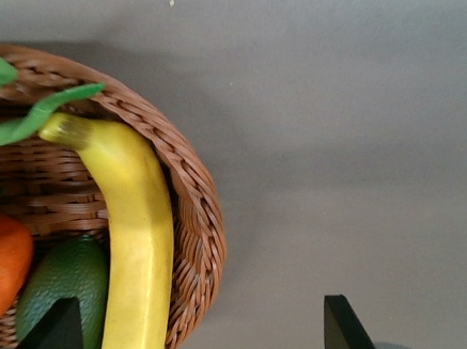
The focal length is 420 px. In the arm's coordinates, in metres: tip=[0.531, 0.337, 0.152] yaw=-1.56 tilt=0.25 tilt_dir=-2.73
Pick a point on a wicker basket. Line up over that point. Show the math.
Wicker basket: pixel (201, 216)
Spot straight below the gripper: (195, 202)
Error right in the picture ≈ 0.003 m
Error up in the picture ≈ -0.009 m
Picture right, in the arm's axes = (cos(yaw), sin(yaw)) = (cos(-1.56), sin(-1.56)) = (0.011, -1.000)
Picture up, in the arm's axes = (-sin(yaw), cos(yaw)) = (1.000, 0.011)
Move = error right × picture right + error up × picture up = 0.003 × (0.011, -1.000) + (-0.009) × (1.000, 0.011) = (-0.009, -0.003) m
Goal = tip + move = (0.531, 0.337) + (-0.009, -0.003) = (0.522, 0.334) m
Distance to move = √((-0.009)² + (-0.003)²) = 0.009 m
Already lined up (within 0.02 m)? 0.009 < 0.02, so yes
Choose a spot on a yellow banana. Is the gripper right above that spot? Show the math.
Yellow banana: pixel (137, 248)
Spot straight below the gripper: (195, 202)
Error right in the picture ≈ -0.037 m
Error up in the picture ≈ -0.030 m
Picture right, in the arm's axes = (cos(yaw), sin(yaw)) = (cos(-1.56), sin(-1.56)) = (0.011, -1.000)
Picture up, in the arm's axes = (-sin(yaw), cos(yaw)) = (1.000, 0.011)
Move = error right × picture right + error up × picture up = -0.037 × (0.011, -1.000) + (-0.030) × (1.000, 0.011) = (-0.030, 0.037) m
Goal = tip + move = (0.531, 0.337) + (-0.030, 0.037) = (0.501, 0.374) m
Distance to move = √((-0.030)² + 0.037²) = 0.048 m
Lined up (within 0.02 m)? 0.048 ≥ 0.02, so no
